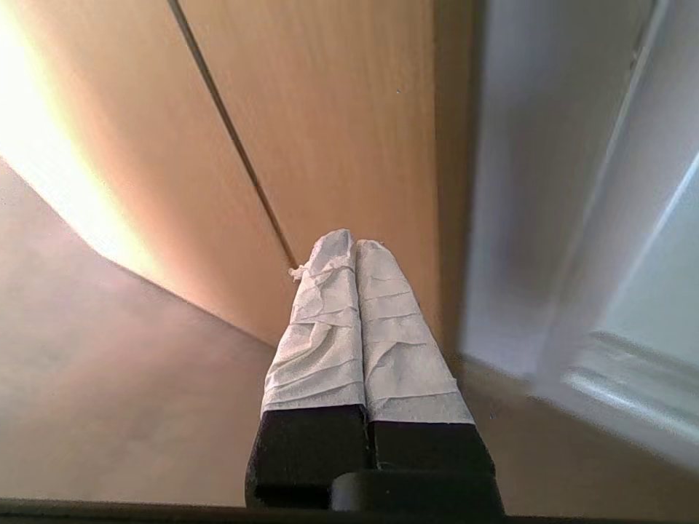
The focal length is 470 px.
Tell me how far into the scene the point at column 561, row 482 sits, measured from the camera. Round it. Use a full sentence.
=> The distance from the camera to the point at column 561, row 482 is 27 in.
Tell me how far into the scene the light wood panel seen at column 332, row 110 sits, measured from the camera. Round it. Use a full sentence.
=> The distance from the camera to the light wood panel seen at column 332, row 110 is 12 in.
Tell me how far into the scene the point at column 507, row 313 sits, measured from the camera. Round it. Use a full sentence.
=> The distance from the camera to the point at column 507, row 313 is 24 in.
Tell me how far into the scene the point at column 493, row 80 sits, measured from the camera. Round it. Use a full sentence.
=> The distance from the camera to the point at column 493, row 80 is 14 in.
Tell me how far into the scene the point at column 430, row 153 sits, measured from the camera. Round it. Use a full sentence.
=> The distance from the camera to the point at column 430, row 153 is 11 in.
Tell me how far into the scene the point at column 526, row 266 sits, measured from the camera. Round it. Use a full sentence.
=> The distance from the camera to the point at column 526, row 266 is 20 in.
